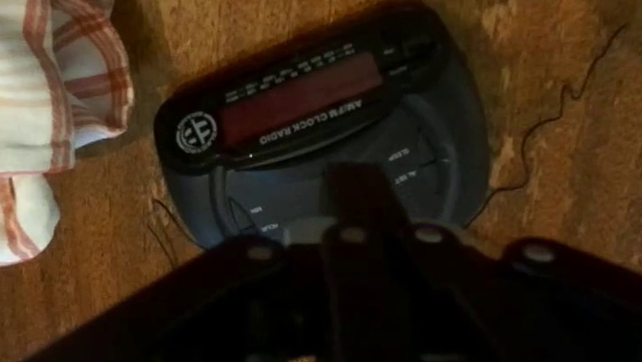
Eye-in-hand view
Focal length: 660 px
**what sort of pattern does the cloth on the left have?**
it has reddish-orange stripes crossing over a white background.

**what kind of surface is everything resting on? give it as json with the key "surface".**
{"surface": "brown wood"}

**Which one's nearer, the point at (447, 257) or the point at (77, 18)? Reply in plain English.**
The point at (447, 257), I think.

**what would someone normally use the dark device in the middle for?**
it's for telling the time, waking up to an alarm and listening to the radio.

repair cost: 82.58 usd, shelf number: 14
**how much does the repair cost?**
the repair costs 82.58 usd.

